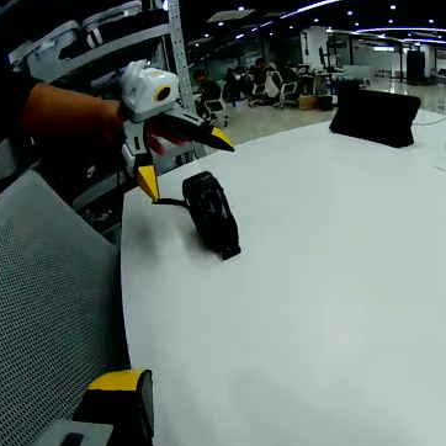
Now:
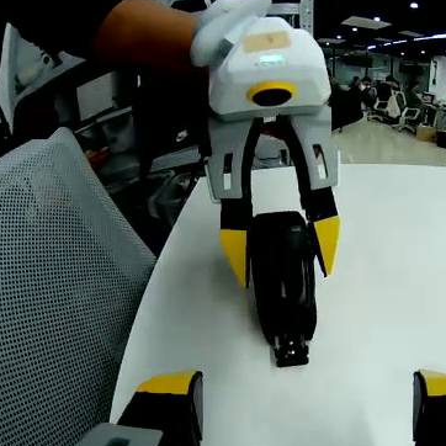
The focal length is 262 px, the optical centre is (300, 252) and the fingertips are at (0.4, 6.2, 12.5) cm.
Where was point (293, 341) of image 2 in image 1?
[228, 242]
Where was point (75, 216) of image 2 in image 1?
[52, 232]
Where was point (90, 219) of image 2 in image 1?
[63, 232]
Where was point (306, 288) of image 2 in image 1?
[224, 206]
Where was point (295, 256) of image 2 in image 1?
[212, 191]
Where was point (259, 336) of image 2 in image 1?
[207, 252]
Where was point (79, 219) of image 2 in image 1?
[55, 234]
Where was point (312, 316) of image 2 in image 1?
[233, 223]
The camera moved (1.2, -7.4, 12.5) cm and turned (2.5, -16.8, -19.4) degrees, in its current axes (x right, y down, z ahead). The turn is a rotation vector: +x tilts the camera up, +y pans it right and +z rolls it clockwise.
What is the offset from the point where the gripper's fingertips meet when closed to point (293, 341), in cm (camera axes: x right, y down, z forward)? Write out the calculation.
Same point in image 1: (228, 242)
Lens distortion: small
Corrected for the turn = (228, 242) rotated by (-2.5, 16.8, 19.4) degrees = (310, 244)
Disparity in y = 244 - 341 = -97 px
Pixels from centre = 244 - 252 = -8 px
Depth = (focal length * move down - pixels from centre * move ahead) / disparity = (262 * (-7.4) - (-8) * 12.5) / (-97) = (-1938.8 - (-100)) / (-97) = -1838.8 / (-97) = 19.0 cm
Right of the camera ≈ -0.5 cm
Down from the camera ≈ 6.7 cm
From the fingertips = (right, down, depth) - fingertips = (-0.5, 6.7, 19.0) - (0.4, 6.2, 12.5) = (-0.9, 0.5, 6.5) cm
Between the fingers? no
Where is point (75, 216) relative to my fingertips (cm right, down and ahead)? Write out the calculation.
Same point in image 1: (52, 232)
Lens distortion: too large to triangulate
Depth by eye ≈ 19.1 cm
Right of the camera ≈ -22.7 cm
Down from the camera ≈ -3.7 cm
From the fingertips = (right, down, depth) - fingertips = (-22.7, -3.7, 19.1) - (0.4, 6.2, 12.5) = (-23.1, -9.9, 6.6) cm
Between the fingers? no
